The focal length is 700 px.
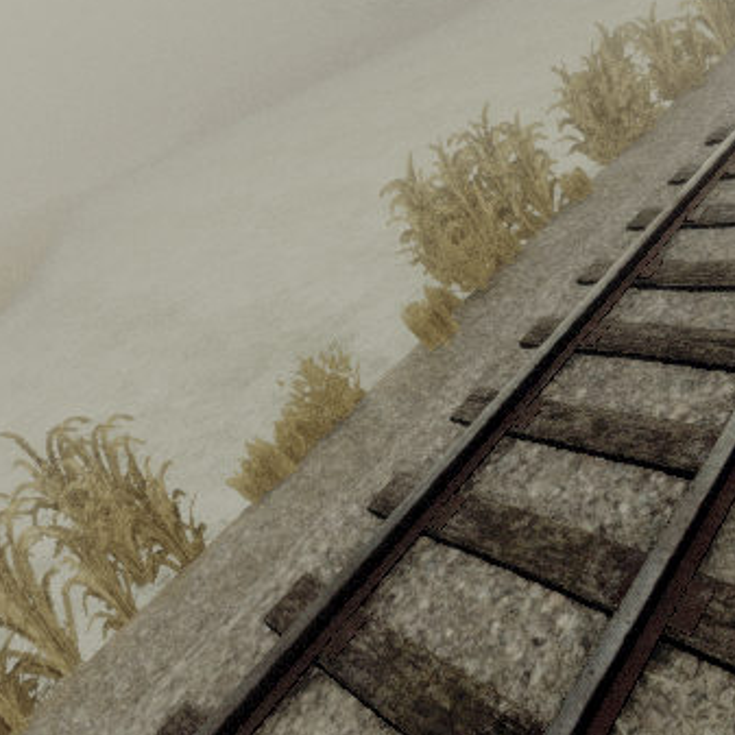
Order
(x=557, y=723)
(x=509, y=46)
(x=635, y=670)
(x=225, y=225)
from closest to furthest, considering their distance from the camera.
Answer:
1. (x=557, y=723)
2. (x=635, y=670)
3. (x=225, y=225)
4. (x=509, y=46)

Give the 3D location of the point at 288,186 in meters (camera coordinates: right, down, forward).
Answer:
(-2.34, -5.38, 19.86)

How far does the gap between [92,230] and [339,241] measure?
17.8m

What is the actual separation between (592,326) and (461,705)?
3.17 m

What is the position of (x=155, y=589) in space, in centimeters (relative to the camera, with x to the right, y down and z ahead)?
(-200, 201, 686)

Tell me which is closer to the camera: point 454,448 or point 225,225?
point 454,448

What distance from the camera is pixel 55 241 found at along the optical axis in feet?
94.7

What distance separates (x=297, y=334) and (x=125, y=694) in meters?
6.32

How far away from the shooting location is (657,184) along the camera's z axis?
7.64 metres

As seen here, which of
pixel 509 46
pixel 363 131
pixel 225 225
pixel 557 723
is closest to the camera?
pixel 557 723

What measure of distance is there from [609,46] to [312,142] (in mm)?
14032

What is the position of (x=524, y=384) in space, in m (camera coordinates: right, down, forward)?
(1.14, 0.09, 5.32)

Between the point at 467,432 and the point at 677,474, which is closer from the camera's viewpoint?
the point at 677,474

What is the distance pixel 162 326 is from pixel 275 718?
10457 millimetres

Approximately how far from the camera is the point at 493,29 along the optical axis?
99.1 ft

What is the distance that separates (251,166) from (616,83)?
1836 centimetres

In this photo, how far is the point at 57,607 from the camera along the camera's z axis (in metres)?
7.48

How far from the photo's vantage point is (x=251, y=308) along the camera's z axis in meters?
12.4

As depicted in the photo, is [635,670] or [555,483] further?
[555,483]

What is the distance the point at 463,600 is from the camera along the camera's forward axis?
4262 millimetres

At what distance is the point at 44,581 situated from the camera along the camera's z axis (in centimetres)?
607

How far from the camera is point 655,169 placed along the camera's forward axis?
27.3 ft
